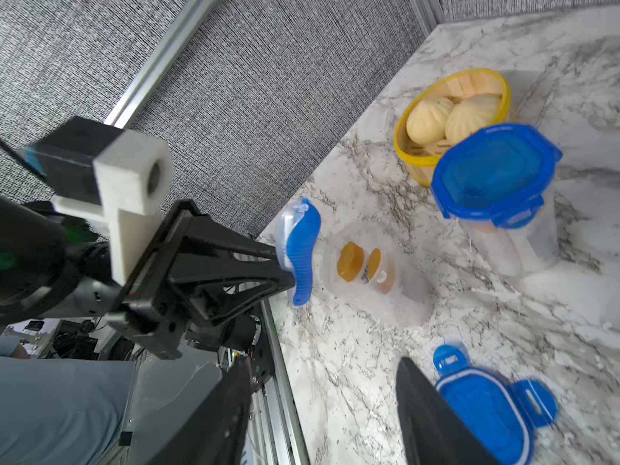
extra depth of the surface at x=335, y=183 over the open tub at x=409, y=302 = 0.32 m
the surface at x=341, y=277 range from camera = 0.29 m
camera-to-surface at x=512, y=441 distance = 0.22 m
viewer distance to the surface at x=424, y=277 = 0.35 m
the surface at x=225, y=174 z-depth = 0.71 m
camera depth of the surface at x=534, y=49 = 0.40 m
